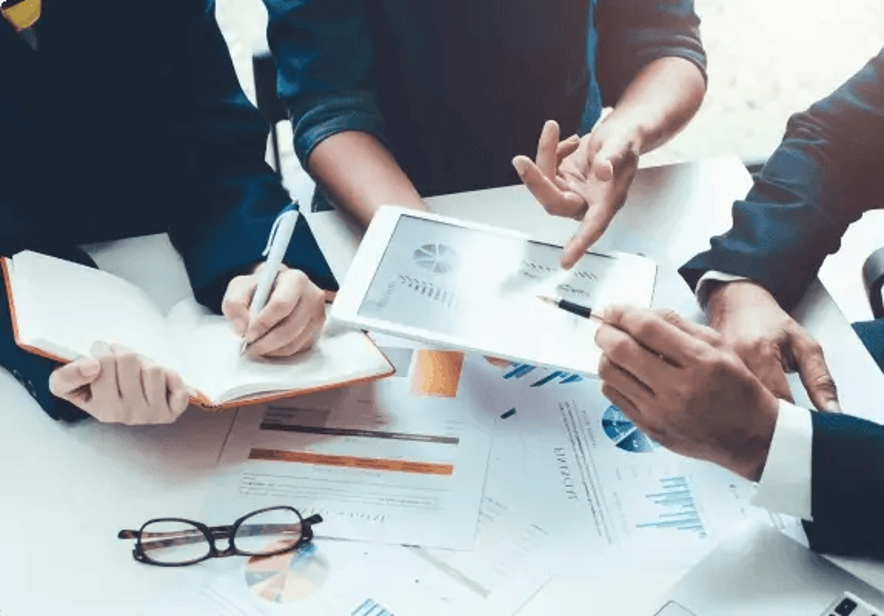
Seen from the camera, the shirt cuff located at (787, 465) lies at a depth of 97 cm.
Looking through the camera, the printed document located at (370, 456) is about 104 cm away.
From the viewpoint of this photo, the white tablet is 110 cm away.
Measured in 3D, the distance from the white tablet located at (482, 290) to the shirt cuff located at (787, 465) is 27 cm.
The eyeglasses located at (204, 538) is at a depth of 99 cm.
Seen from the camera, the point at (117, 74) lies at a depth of 120 cm.
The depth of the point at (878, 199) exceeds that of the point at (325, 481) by 22 cm.
